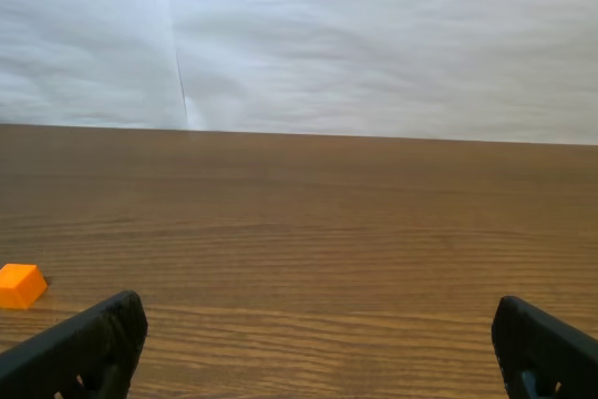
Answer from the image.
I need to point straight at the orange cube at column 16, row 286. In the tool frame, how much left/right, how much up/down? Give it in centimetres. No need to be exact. Go 25 centimetres left and 13 centimetres down.
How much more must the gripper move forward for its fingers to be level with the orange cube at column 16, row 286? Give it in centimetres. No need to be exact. Estimated 15 centimetres.
